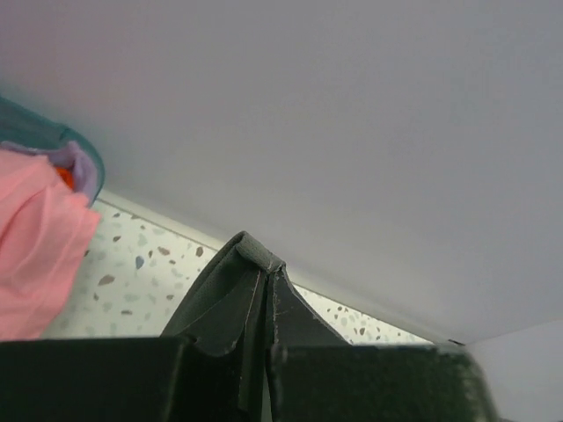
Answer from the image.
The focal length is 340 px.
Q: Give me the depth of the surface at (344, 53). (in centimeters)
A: 35.5 cm
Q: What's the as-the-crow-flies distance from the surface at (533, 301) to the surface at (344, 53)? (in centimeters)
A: 67.6 cm
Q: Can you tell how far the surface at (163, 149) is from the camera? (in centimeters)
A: 48.0 cm
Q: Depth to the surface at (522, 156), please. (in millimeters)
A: 429 mm
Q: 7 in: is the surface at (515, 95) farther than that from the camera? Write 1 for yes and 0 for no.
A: 1
